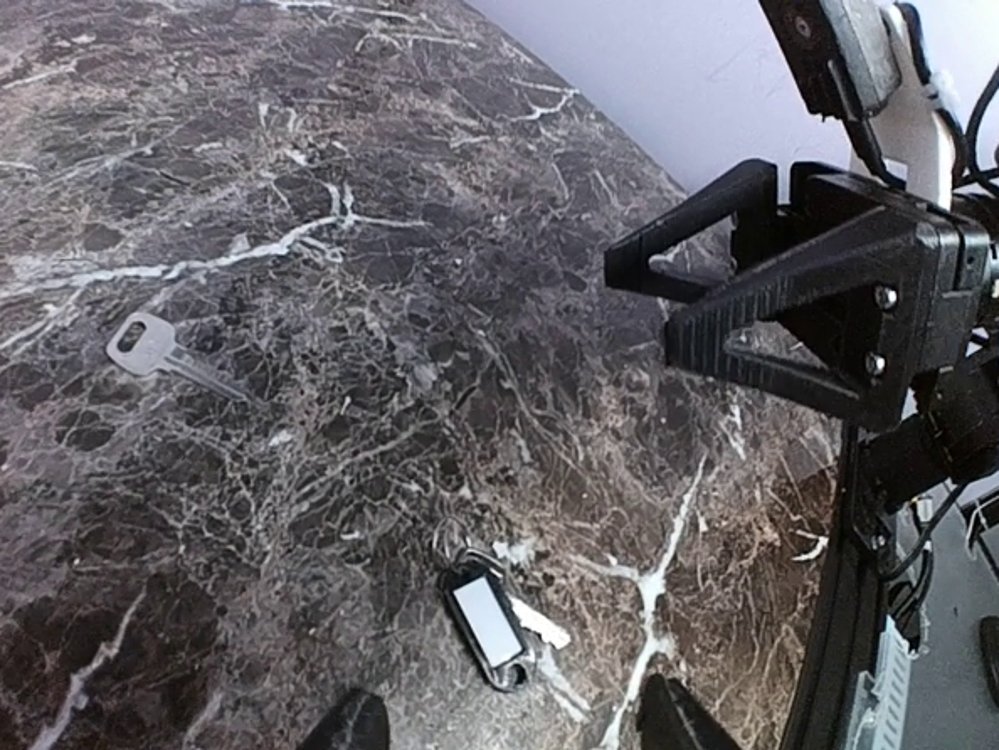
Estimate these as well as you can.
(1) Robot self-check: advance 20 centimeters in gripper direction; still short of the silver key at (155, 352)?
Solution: No
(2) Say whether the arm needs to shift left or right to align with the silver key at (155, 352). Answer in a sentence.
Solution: In this image, the silver key at (155, 352) sits on the gripper's left.
